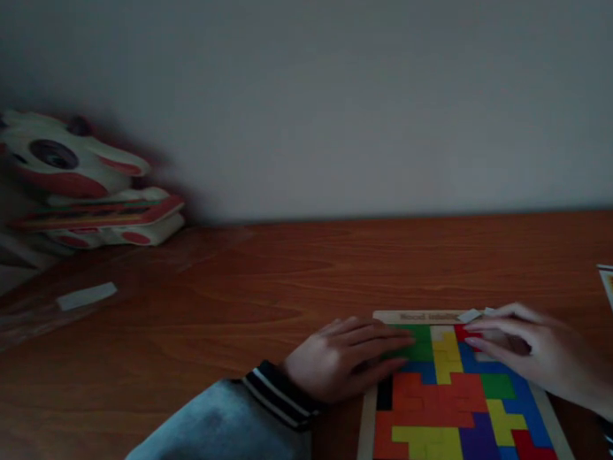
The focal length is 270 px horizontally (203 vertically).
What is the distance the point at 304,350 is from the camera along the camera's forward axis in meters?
0.261

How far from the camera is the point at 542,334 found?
7.37 inches

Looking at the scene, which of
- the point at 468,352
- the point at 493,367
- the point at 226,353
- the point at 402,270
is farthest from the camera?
the point at 402,270

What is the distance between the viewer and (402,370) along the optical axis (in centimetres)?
25.7

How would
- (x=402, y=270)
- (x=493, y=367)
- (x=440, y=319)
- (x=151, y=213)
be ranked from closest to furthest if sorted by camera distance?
(x=493, y=367) < (x=440, y=319) < (x=402, y=270) < (x=151, y=213)

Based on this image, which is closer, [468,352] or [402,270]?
[468,352]

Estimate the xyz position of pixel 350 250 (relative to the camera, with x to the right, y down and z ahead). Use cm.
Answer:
(8.0, 4.7, 49.4)

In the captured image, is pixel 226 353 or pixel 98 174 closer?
pixel 226 353

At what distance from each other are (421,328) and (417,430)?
0.131 m

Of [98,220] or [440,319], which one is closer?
[440,319]

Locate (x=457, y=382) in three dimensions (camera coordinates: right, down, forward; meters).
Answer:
(0.148, 0.204, 0.226)

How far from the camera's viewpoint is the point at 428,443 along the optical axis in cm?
19.0

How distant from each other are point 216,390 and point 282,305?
0.549ft

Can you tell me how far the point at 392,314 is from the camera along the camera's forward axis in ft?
1.081

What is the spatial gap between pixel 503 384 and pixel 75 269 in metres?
0.795

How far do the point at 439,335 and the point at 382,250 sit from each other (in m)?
0.224

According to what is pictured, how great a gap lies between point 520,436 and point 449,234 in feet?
1.307

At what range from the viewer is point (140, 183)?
2.299 ft

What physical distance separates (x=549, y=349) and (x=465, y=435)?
0.125 metres

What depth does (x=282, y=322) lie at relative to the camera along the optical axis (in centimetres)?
37.5

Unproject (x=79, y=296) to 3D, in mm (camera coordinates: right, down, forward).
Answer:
(-368, 154, 570)

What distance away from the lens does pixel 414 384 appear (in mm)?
240

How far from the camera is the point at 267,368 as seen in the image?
0.901 feet
